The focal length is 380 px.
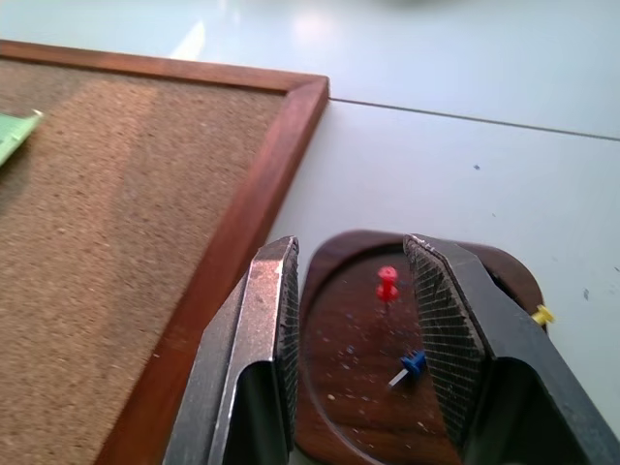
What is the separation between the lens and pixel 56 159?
0.208 meters

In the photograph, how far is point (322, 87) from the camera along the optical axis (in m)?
0.220

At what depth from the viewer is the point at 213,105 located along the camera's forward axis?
0.224 meters

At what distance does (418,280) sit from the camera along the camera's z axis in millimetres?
93

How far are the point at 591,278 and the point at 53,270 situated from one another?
0.228 meters

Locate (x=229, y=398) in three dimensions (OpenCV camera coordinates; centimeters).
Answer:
(-1.1, 2.4, 5.6)

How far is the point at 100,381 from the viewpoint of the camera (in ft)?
0.448

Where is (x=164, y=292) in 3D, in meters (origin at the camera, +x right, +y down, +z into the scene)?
(-0.058, 0.025, 0.156)

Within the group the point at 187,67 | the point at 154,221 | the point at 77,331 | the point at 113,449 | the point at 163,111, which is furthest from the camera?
the point at 187,67

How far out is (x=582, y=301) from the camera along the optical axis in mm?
148

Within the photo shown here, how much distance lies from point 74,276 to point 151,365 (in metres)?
0.059

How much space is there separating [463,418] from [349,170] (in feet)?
0.474

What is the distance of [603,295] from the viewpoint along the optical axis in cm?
14.8

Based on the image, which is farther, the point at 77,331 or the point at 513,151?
the point at 513,151

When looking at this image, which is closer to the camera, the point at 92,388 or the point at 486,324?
the point at 486,324

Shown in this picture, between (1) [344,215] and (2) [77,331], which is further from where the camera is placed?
(1) [344,215]

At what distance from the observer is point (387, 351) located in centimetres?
13.8

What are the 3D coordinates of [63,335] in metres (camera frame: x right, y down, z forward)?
(-0.095, 0.041, 0.148)

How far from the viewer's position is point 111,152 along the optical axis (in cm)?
20.7

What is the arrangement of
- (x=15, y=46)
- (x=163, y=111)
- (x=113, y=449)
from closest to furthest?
(x=113, y=449)
(x=163, y=111)
(x=15, y=46)

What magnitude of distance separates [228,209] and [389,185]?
0.260 ft

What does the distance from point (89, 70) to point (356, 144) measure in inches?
7.58

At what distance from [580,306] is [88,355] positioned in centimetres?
19.1
